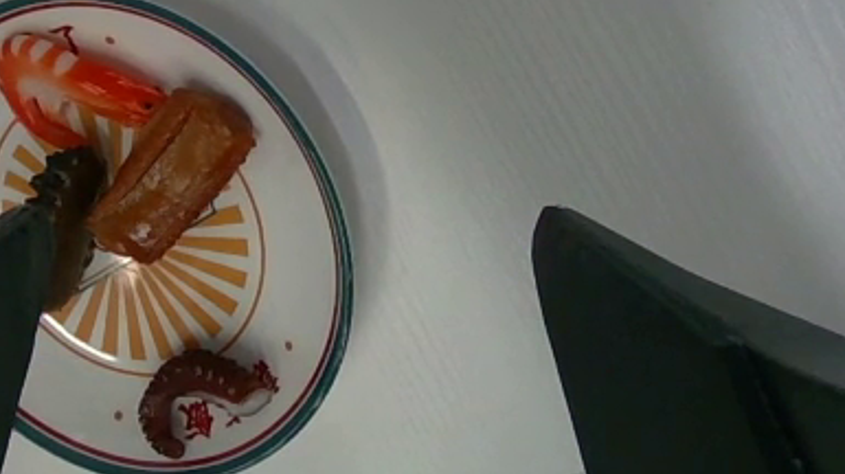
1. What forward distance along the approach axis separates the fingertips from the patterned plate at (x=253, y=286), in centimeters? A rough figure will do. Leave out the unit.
8
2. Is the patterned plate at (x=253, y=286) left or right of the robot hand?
left
